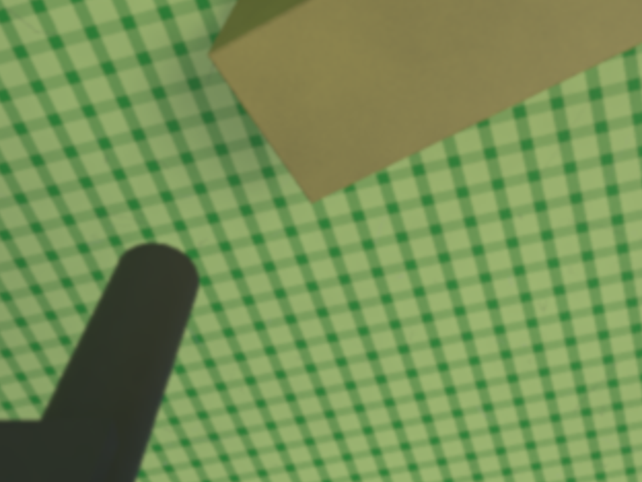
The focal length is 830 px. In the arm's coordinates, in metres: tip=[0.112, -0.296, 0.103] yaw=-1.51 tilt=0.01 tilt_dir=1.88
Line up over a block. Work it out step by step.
Block: at (464, 1)
Spot straight below the gripper: (486, 34)
Error right in the picture ≈ -0.005 m
Error up in the picture ≈ 0.007 m
Picture right, in the arm's axes = (cos(yaw), sin(yaw)) = (cos(-1.51), sin(-1.51)) = (0.061, -0.998)
Picture up, in the arm's axes = (-sin(yaw), cos(yaw)) = (0.998, 0.061)
Move = error right · picture right + error up · picture up = -0.005 · (0.061, -0.998) + 0.007 · (0.998, 0.061) = (0.007, 0.005) m
Target = tip + move = (0.112, -0.296) + (0.007, 0.005) = (0.119, -0.291) m
Length of the move = √(0.007² + 0.005²) = 0.009 m
Lined up before the move (within 0.02 m)? 0.009 < 0.02, so yes
